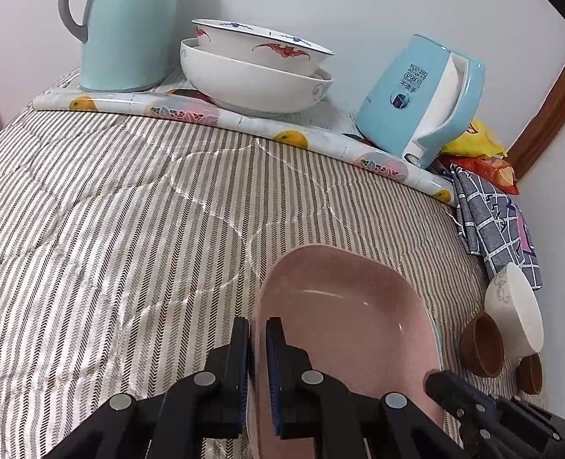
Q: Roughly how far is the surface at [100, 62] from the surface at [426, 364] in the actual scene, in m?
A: That's roughly 0.445 metres.
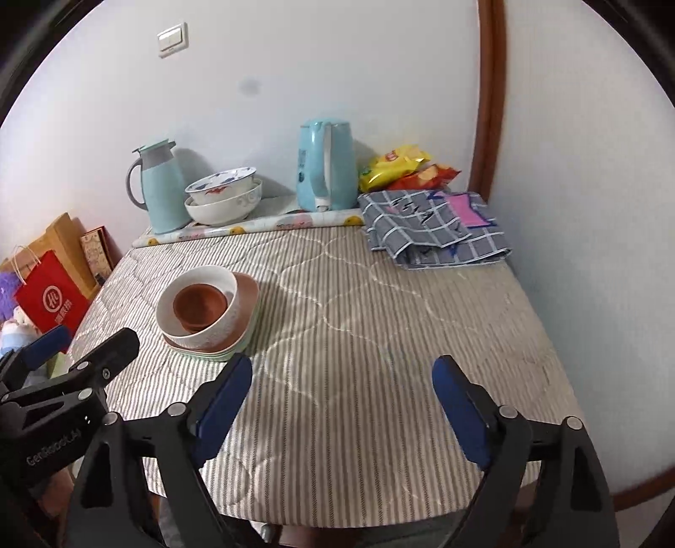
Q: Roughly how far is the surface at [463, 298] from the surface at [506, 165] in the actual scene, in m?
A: That's roughly 0.432 metres.
